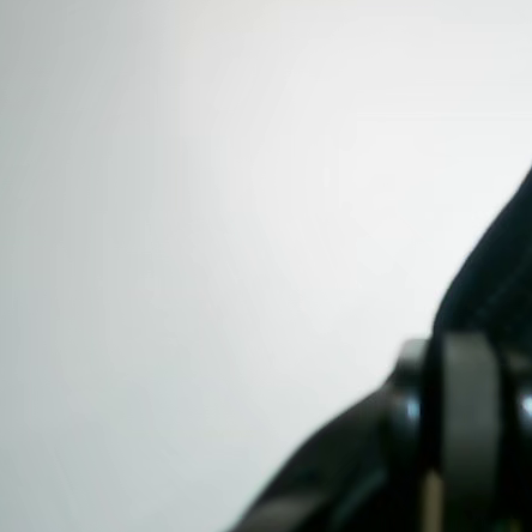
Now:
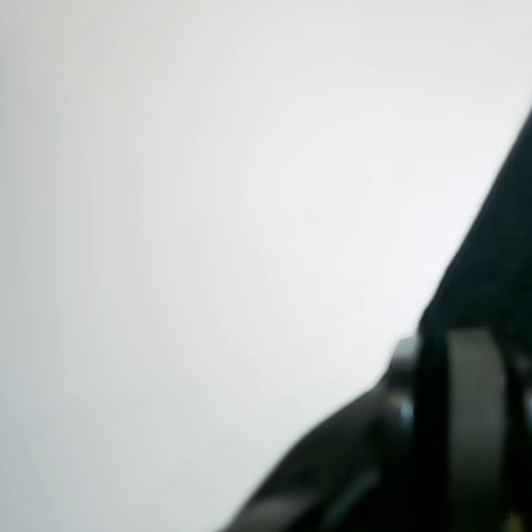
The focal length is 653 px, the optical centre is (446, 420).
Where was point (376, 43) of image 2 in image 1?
[487, 163]
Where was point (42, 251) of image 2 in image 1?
[250, 353]
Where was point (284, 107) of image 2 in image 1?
[419, 223]
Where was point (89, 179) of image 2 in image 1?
[279, 295]
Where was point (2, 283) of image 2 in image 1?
[224, 381]
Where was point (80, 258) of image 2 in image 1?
[278, 356]
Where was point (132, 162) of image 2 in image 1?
[309, 279]
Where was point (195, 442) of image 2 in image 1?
hidden
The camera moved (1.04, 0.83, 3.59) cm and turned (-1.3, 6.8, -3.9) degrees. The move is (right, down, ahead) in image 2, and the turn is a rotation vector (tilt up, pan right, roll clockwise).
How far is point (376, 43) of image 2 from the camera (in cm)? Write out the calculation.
Same point in image 1: (487, 163)
Lens distortion: small
Without the rotation = (487, 163) rotated by (1.3, -6.8, 3.9) degrees = (428, 147)
Parallax in y = 147 − 43 = 104 px
Pixels from centre = 147 − 420 = -273 px
Depth = (focal length × move down − pixels from centre × move ahead) / parallax = (653 × 0.83 − (-273) × 3.59) / 104 = (541.99 − (-980.07)) / 104 = 1522.06 / 104 = 14.6 cm
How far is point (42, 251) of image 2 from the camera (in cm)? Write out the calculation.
Same point in image 1: (250, 353)
Lens distortion: small
Without the rotation = (250, 353) rotated by (1.3, -6.8, 3.9) degrees = (167, 318)
Parallax in x = 167 − 42 = 125 px
Pixels from centre = 167 − 446 = -279 px
Depth = (focal length × move right − pixels from centre × move ahead) / parallax = (653 × 1.04 − (-279) × 3.59) / 125 = (679.12 − (-1001.61)) / 125 = 1680.73 / 125 = 13.4 cm
